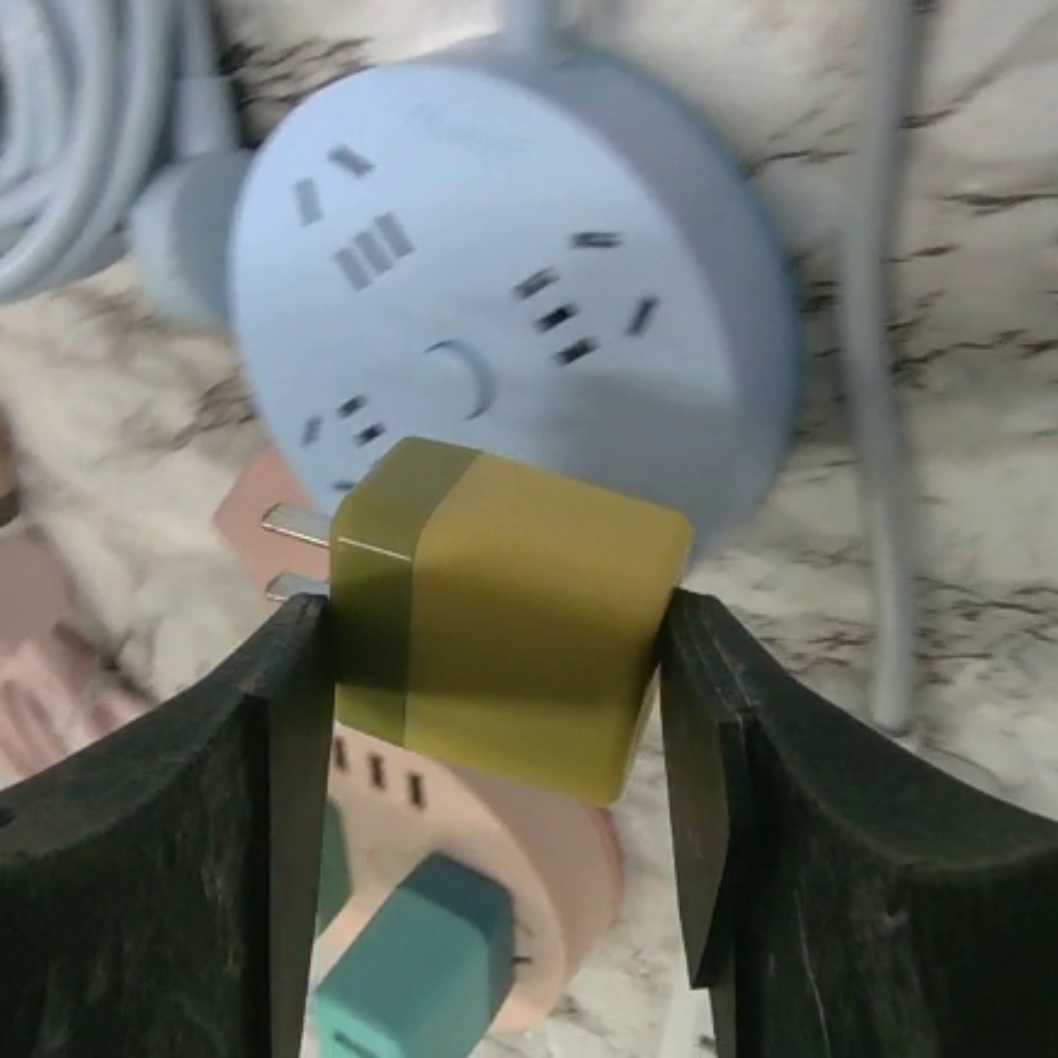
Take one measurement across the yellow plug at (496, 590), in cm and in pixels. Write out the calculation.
Real span ≈ 4.2 cm
Edges: (447, 761), (531, 470)
Apparent span = sqrt((531 - 447)^2 + (761 - 470)^2) = 303 px
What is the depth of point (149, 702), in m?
0.366
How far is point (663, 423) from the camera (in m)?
0.169
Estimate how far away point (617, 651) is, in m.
0.133
